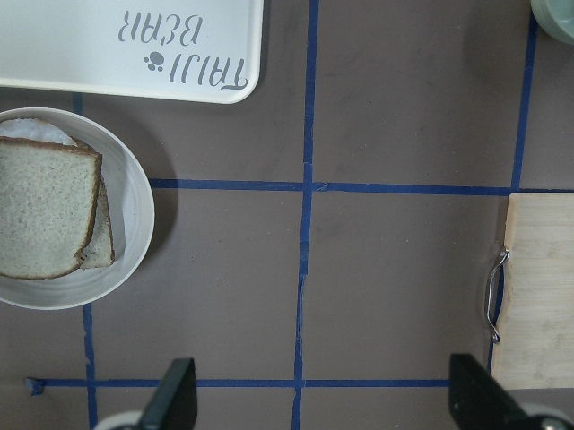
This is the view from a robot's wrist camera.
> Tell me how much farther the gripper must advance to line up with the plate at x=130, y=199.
~0.286 m.
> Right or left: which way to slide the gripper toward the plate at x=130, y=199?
Left.
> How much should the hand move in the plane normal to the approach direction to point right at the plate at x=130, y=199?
0.180 m left, then 0.043 m up.
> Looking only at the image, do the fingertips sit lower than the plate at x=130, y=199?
Yes.
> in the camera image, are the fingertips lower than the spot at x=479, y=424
No.
